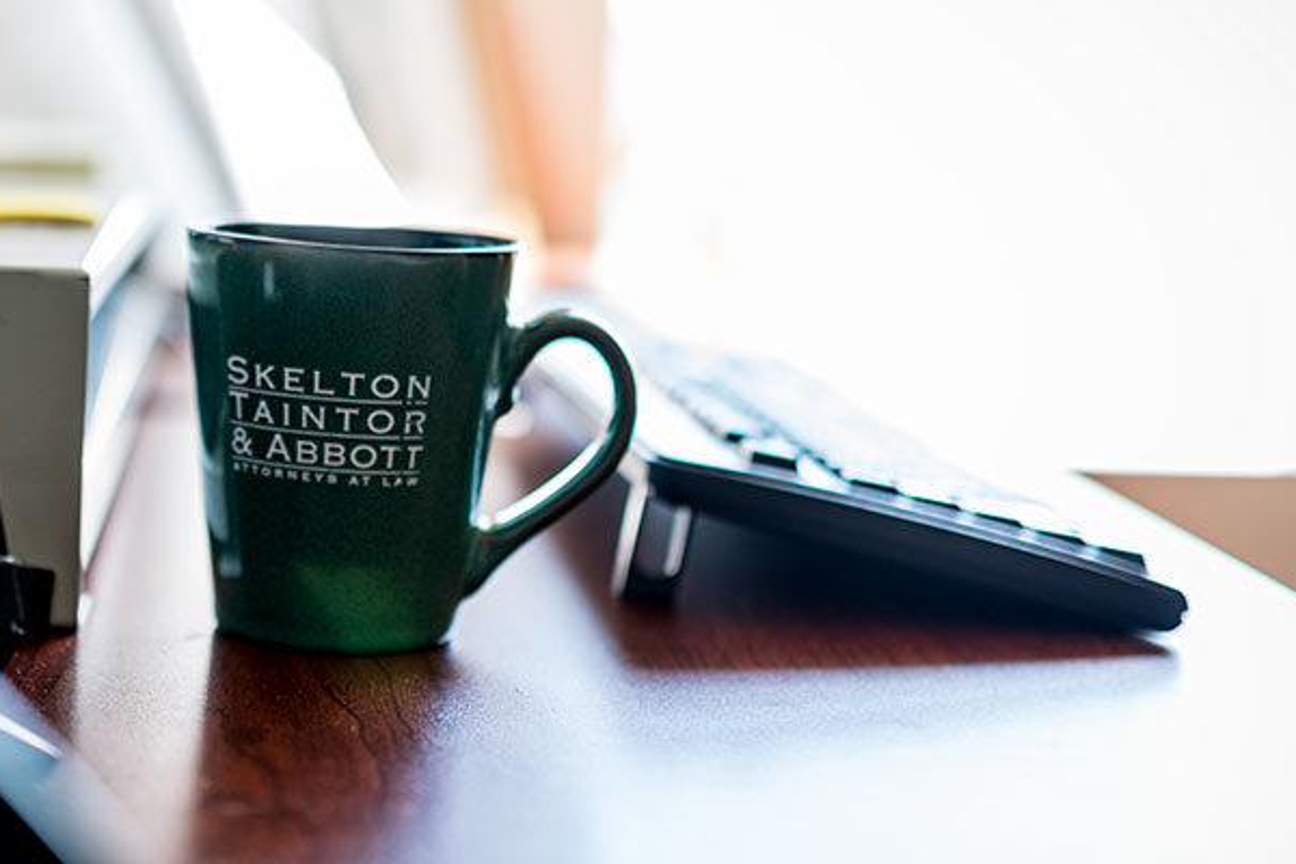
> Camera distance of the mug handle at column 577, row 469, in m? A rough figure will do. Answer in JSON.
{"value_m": 0.73}
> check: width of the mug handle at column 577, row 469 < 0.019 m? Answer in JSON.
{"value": false}
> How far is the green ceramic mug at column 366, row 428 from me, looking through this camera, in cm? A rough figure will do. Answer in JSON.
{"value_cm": 68}
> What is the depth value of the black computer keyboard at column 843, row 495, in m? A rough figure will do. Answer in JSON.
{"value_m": 0.77}
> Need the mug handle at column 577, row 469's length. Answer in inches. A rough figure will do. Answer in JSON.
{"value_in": 3}
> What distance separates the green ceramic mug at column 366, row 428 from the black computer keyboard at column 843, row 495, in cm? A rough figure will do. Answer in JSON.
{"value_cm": 17}
